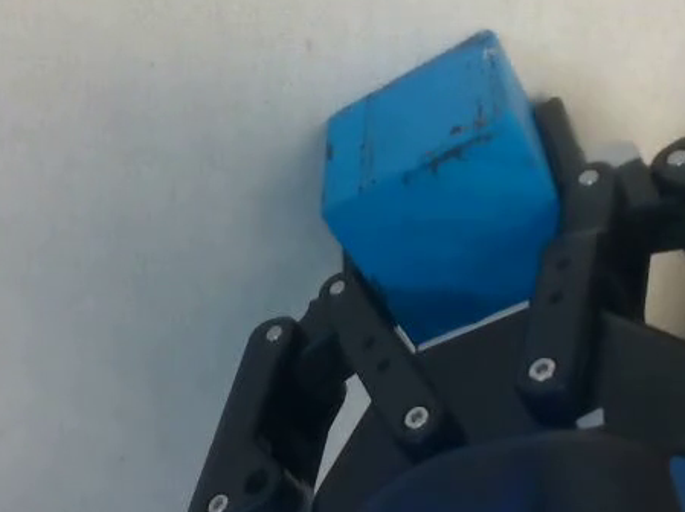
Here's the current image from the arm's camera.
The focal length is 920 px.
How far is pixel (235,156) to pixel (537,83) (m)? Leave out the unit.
0.084
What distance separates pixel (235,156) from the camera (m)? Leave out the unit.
0.260
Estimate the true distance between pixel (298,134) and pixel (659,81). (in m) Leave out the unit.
0.095
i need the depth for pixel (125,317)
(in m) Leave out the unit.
0.293
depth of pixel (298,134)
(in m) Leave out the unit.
0.255
